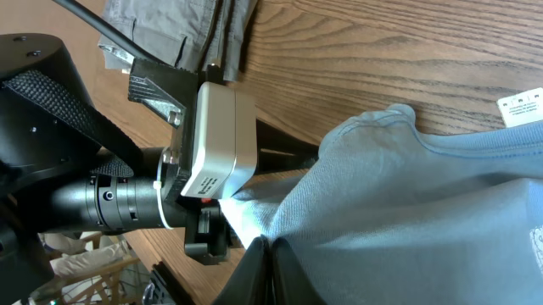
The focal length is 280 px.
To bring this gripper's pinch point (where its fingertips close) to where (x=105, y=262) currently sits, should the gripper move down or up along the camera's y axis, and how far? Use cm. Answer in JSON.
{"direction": "down", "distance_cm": 74.8}

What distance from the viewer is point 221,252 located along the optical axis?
0.170m

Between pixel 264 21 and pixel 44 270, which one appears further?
pixel 264 21

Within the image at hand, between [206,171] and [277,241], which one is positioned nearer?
[277,241]

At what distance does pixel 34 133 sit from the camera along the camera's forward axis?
13.0 centimetres

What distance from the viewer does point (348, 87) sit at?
28.1 centimetres

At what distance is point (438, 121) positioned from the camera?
0.770ft

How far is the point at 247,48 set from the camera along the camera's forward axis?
36.1cm

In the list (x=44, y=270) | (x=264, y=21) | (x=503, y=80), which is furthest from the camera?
(x=264, y=21)

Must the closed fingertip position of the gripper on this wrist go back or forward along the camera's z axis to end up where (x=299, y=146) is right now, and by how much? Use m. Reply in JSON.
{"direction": "forward", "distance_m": 0.096}

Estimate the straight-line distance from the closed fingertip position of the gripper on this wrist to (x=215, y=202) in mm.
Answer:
78

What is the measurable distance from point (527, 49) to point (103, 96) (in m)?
0.744

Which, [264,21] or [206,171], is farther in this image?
[264,21]

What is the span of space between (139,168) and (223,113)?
0.085m

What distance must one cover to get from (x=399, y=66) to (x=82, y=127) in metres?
0.250

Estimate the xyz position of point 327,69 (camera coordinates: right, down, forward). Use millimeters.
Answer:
(63, -87, 294)

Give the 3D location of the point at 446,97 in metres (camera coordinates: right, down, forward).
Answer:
(0.149, -0.045, 0.230)

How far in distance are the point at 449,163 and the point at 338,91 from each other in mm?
123

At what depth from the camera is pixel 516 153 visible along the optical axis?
203 mm

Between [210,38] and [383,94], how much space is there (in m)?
0.200

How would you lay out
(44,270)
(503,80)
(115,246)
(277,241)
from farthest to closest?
(115,246) > (503,80) > (44,270) > (277,241)

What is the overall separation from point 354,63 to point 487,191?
16.0 cm

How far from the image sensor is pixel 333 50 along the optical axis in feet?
0.948

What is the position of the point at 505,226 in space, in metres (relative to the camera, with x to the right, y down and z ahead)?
(0.171, 0.055, 0.197)

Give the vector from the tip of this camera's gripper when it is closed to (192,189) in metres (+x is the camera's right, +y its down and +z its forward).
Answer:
(-0.038, -0.016, 0.041)

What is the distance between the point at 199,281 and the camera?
1.521 ft

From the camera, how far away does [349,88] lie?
28.0 centimetres
